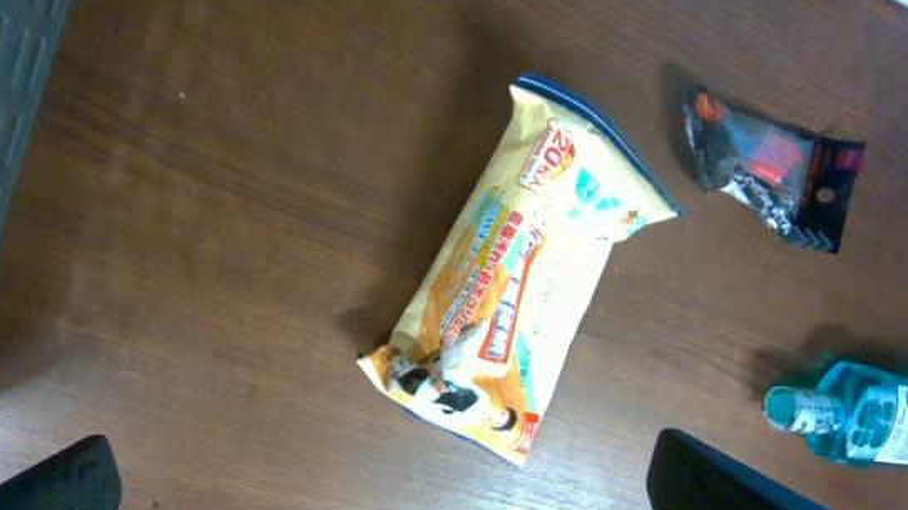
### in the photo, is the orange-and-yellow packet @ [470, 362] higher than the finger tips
yes

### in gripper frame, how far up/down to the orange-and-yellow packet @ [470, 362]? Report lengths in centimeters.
10.3 cm down

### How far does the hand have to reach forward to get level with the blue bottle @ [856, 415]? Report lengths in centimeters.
21.7 cm

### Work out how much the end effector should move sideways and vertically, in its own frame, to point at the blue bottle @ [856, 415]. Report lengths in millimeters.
321 mm to the right; 178 mm down

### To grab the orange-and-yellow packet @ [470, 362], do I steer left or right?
right

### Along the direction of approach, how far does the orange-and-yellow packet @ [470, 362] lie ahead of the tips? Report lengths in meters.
0.174 m

